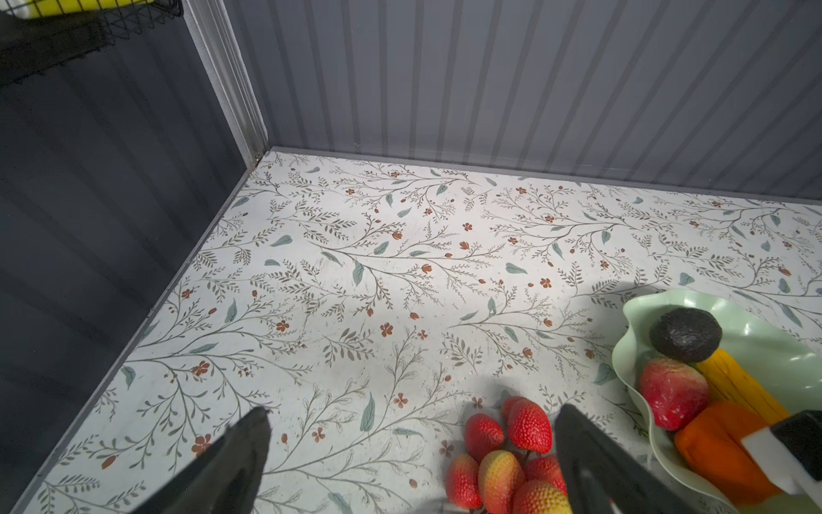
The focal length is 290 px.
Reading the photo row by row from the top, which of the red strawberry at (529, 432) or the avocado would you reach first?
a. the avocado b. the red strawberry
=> a. the avocado
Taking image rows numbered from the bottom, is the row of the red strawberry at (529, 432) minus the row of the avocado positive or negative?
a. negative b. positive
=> a. negative
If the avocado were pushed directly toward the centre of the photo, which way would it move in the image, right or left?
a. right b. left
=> b. left
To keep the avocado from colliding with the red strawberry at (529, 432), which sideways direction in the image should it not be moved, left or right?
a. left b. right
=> a. left
